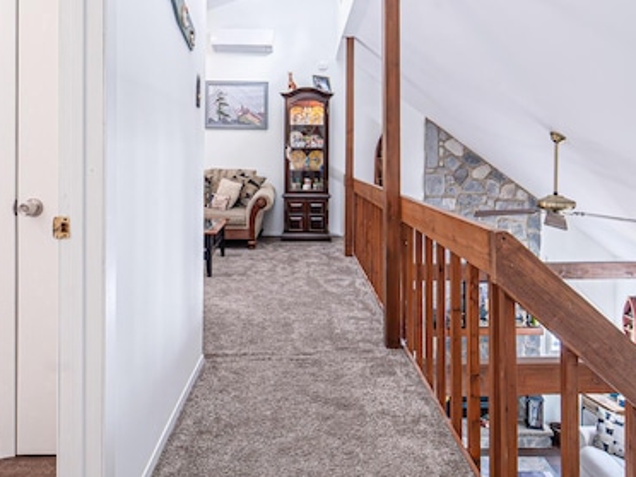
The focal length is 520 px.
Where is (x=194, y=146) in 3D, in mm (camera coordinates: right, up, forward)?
(-610, 455, 2520)

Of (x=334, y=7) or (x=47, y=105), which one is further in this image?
(x=334, y=7)

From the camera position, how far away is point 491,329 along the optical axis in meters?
1.66

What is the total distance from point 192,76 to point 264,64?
4.51 meters

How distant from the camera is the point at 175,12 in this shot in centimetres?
202

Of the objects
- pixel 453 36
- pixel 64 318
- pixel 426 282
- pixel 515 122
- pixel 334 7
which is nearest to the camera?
pixel 64 318

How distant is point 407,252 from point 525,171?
353cm

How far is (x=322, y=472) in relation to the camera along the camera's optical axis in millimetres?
1843

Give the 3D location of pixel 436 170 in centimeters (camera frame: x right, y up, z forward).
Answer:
(157, 92, 693)

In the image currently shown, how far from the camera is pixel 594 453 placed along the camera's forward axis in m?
5.89

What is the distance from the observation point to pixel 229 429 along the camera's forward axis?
2099mm

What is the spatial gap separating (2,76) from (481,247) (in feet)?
5.98

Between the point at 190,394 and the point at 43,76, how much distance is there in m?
1.47

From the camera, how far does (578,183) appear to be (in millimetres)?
4710

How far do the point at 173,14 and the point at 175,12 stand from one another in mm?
18

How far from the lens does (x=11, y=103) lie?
1.89 metres

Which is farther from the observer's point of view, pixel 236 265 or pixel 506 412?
pixel 236 265

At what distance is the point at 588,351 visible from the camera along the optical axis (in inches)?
53.5

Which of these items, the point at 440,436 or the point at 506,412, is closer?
the point at 506,412

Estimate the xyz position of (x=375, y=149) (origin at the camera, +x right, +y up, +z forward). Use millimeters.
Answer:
(742, 1172, 6797)

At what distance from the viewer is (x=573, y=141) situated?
3819 mm

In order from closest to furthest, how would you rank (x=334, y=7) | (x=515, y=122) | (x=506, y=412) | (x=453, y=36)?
1. (x=506, y=412)
2. (x=453, y=36)
3. (x=515, y=122)
4. (x=334, y=7)

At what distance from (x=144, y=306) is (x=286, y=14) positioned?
5888mm
